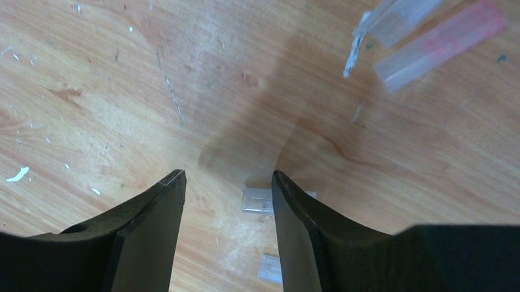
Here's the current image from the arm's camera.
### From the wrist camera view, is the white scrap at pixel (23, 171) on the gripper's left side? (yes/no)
yes

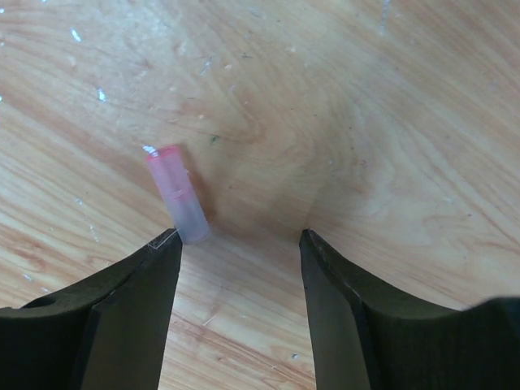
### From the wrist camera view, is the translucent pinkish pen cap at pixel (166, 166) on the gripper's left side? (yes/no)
yes

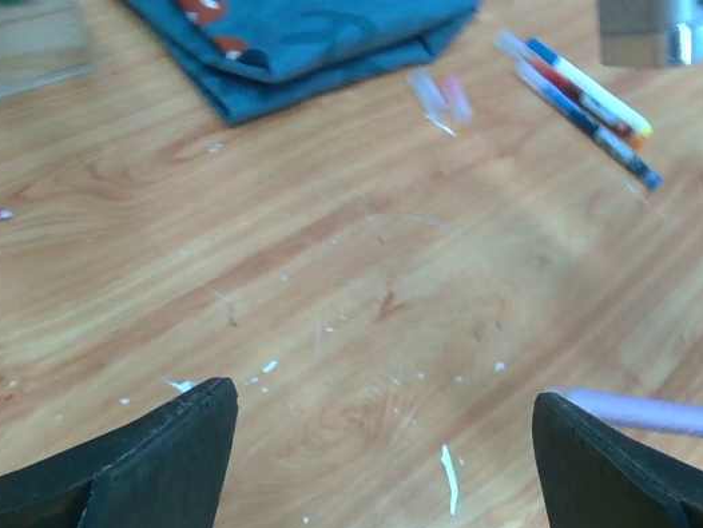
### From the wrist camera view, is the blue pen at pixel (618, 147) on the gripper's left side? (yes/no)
no

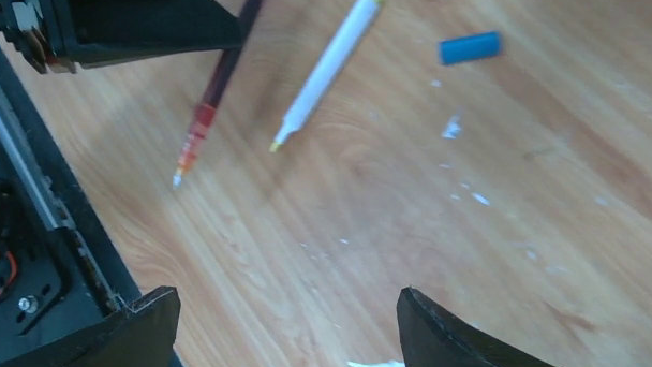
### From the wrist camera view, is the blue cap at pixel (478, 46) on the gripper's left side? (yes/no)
no

